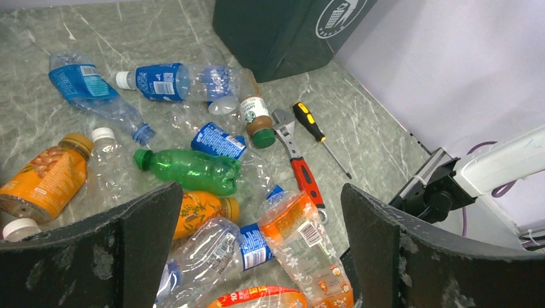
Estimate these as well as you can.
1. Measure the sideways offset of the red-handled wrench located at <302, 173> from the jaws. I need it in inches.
right: 2.4
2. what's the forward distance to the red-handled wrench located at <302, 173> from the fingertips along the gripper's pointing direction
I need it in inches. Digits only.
8.8
